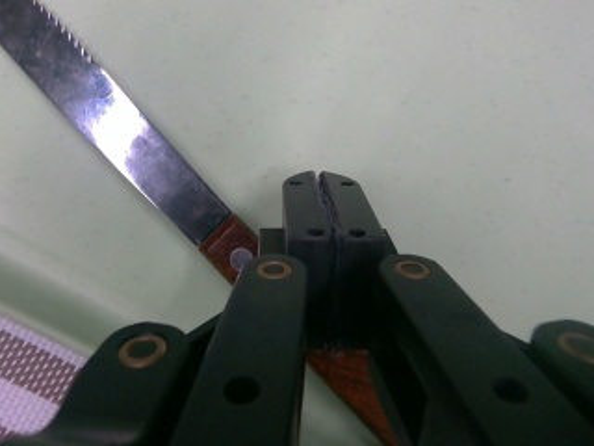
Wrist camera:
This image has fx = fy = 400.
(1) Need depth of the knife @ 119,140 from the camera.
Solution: 4.0 inches
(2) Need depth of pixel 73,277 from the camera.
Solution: 3.9 inches
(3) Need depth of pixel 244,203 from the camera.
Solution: 4.1 inches
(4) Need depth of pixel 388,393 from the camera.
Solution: 2.9 inches
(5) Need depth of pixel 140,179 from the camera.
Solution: 4.0 inches
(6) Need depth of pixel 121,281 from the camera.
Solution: 3.9 inches
